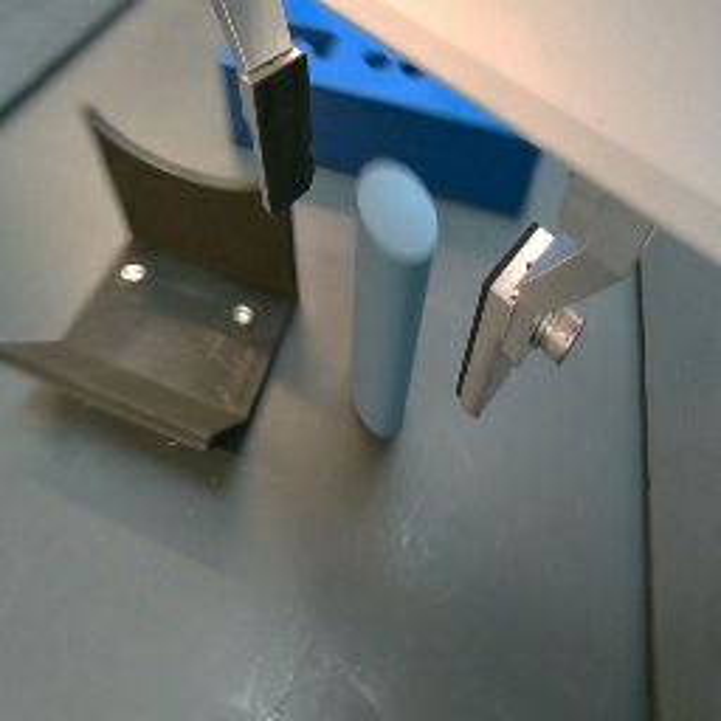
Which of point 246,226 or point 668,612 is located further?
point 246,226

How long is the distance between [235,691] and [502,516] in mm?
138

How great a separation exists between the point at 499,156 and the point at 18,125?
0.374 m

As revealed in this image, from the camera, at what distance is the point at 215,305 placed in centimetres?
26.6

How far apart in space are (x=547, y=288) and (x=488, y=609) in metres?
0.141

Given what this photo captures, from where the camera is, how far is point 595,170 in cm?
6.4

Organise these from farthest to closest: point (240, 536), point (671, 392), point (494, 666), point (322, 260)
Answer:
point (322, 260), point (671, 392), point (240, 536), point (494, 666)

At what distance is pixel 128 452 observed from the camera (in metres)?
0.229

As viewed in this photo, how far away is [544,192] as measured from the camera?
0.332 meters

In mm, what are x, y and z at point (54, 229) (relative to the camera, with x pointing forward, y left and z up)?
(299, 205, 68)

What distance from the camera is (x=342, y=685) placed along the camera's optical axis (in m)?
0.185

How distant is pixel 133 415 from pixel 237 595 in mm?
78

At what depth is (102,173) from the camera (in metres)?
0.328

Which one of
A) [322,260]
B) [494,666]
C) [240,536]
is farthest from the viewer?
[322,260]

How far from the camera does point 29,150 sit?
13.28 inches

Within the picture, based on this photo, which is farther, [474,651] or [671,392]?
[671,392]

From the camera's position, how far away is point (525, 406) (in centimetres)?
24.8

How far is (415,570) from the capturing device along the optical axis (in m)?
0.207

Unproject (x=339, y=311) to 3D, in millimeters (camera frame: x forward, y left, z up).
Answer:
(275, 8, 23)

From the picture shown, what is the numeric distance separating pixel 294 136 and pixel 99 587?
0.173m

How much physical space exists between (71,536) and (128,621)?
0.045 metres

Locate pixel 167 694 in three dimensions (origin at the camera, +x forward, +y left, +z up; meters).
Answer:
(0.182, 0.077, -0.105)

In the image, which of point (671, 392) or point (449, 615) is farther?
point (671, 392)
